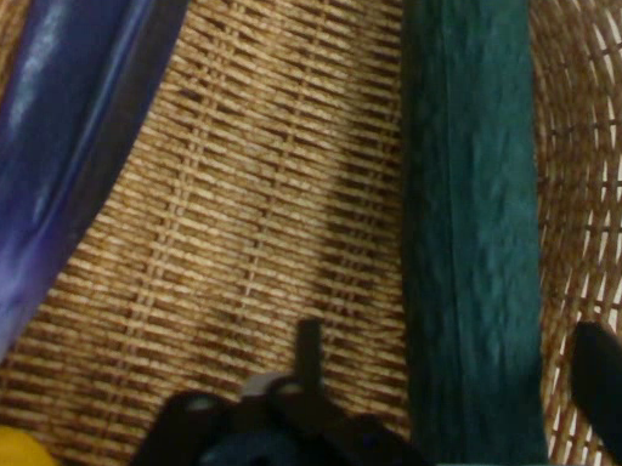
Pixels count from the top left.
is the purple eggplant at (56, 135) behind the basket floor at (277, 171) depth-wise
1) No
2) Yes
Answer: 1
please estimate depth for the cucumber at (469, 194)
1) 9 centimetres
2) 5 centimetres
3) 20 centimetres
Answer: 3
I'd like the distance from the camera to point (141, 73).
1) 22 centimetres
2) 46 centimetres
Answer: 1
